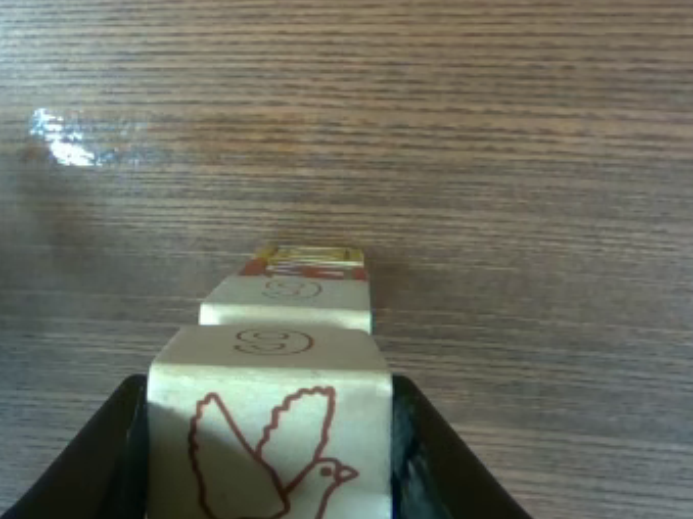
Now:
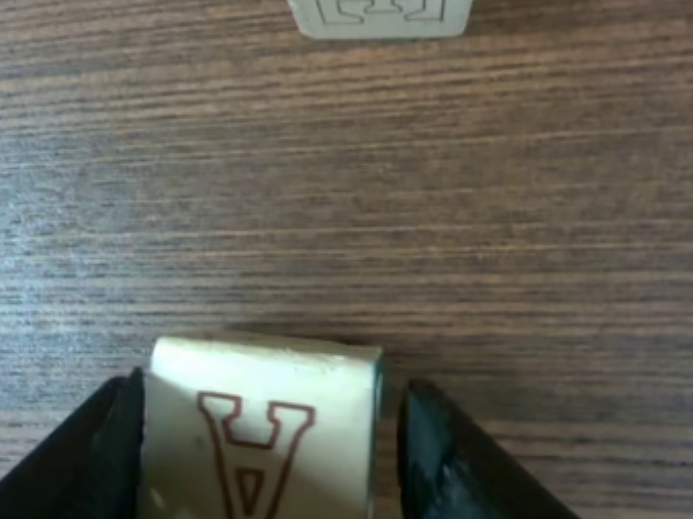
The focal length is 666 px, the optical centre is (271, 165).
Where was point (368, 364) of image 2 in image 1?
moved
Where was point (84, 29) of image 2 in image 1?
out of view
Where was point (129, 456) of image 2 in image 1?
on the gripper
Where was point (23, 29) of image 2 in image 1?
out of view
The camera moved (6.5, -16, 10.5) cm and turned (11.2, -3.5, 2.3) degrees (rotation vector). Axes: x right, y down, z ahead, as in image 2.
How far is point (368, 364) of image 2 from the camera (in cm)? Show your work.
Same point in image 1: it moved, so can't triangulate
Depth ~ 8.7 cm
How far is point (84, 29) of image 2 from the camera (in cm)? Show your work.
Same point in image 1: out of view, so can't triangulate
Depth ~ 13.6 cm
